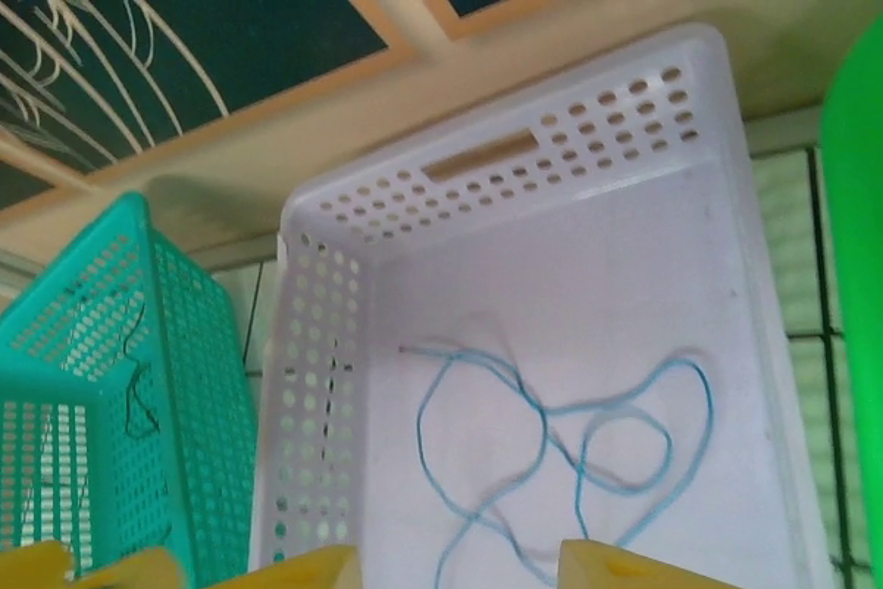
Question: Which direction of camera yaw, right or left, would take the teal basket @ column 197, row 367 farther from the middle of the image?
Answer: right

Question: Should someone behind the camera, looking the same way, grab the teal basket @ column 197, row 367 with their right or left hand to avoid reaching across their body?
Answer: left

